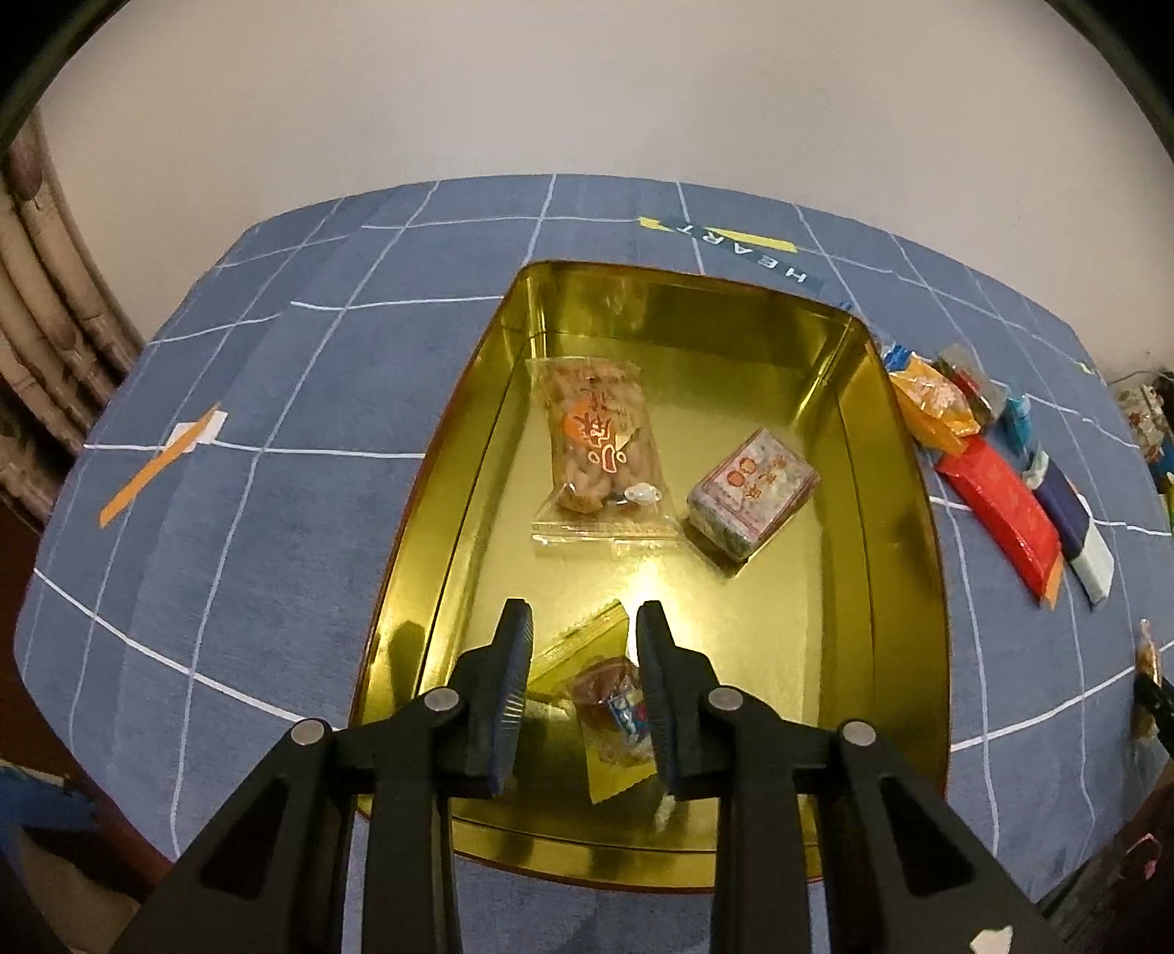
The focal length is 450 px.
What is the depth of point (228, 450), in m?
0.201
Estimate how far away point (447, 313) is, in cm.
25.6
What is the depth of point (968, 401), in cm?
20.9
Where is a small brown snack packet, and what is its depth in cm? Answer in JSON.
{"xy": [613, 716], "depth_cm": 12.4}
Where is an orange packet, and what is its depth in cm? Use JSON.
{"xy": [932, 401], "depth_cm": 19.4}
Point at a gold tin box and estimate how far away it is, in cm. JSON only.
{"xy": [903, 558], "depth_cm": 14.3}
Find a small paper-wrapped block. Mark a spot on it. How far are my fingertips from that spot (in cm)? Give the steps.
Where the fingertips would meet: pixel (584, 616), depth ≈ 13.1 cm
Small paper-wrapped block: pixel (753, 489), depth ≈ 16.4 cm
Forward = object depth - fingertip depth = 16.4 - 13.1 = 3.3 cm
Right of the fingertips ≈ 6.4 cm
Down from the fingertips ≈ -3.9 cm
Total distance = √(forward² + right² + down²) = √(3.3² + 6.4² + (-3.9)²) = 8.2 cm
